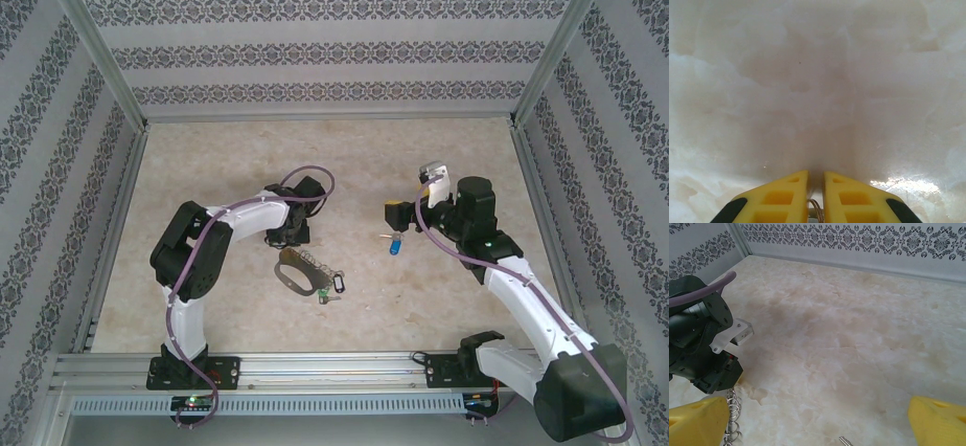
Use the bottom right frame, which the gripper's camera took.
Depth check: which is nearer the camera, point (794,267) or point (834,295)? point (834,295)
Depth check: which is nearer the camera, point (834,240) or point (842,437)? point (842,437)
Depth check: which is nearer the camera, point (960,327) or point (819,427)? point (819,427)
